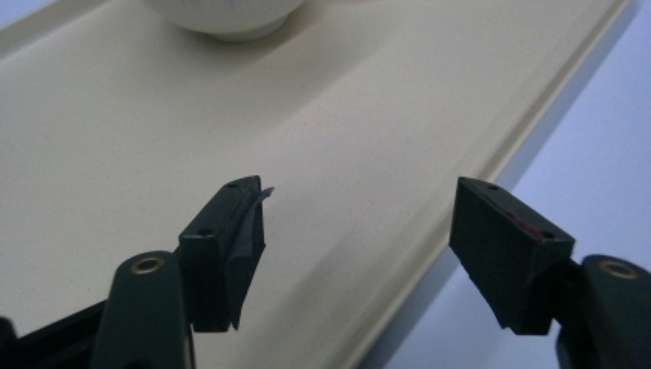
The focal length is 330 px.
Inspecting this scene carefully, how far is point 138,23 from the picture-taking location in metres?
0.271

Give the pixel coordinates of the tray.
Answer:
(152, 116)

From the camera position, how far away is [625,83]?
237 millimetres
